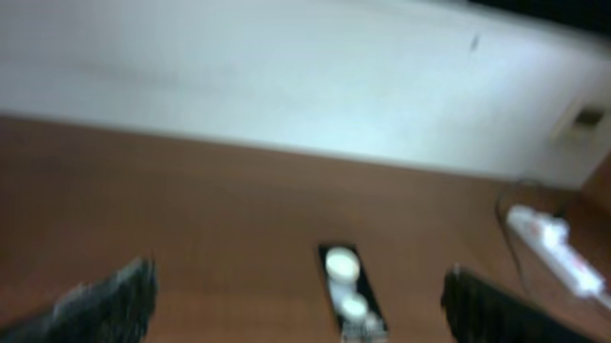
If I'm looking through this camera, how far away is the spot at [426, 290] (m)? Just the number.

0.495

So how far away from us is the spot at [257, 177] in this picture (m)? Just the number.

0.645

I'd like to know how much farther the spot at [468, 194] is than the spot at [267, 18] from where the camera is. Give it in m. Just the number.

0.165

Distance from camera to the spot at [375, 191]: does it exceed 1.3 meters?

No

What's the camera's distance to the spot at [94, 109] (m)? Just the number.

0.673

